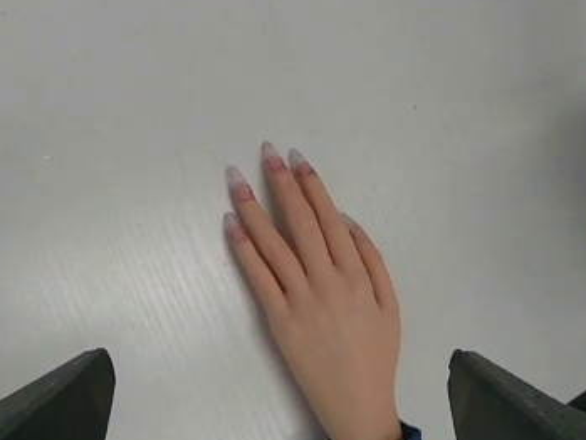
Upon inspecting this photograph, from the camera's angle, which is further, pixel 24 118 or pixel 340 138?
pixel 340 138

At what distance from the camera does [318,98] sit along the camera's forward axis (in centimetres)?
45.3

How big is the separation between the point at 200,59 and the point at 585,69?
33.3cm

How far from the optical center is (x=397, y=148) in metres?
0.47

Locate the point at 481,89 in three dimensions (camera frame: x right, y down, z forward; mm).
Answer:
(143, -98, 513)

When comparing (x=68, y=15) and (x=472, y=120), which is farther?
(x=472, y=120)

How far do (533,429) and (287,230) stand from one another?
331 mm

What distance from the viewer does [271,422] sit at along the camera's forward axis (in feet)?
1.34

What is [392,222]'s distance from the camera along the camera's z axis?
1.524 ft

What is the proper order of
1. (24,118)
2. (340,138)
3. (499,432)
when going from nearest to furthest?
1. (499,432)
2. (24,118)
3. (340,138)

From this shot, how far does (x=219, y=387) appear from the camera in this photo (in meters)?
0.40

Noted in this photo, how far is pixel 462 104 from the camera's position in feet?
1.65

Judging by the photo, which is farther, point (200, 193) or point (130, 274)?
point (200, 193)

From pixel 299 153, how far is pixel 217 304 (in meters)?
0.11

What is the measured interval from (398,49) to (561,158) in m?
0.17

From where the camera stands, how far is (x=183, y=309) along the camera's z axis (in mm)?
395

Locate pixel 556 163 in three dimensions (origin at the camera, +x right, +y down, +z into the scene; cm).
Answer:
(21.2, -4.4, 53.7)

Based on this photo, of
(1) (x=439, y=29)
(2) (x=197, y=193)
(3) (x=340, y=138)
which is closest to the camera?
(2) (x=197, y=193)

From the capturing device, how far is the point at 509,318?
49.8cm

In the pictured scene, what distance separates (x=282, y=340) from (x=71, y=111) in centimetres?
18.1

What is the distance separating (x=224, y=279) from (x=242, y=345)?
0.04 m

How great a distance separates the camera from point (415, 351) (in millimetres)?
459

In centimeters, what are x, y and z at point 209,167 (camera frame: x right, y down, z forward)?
(-5.2, -3.2, 41.4)
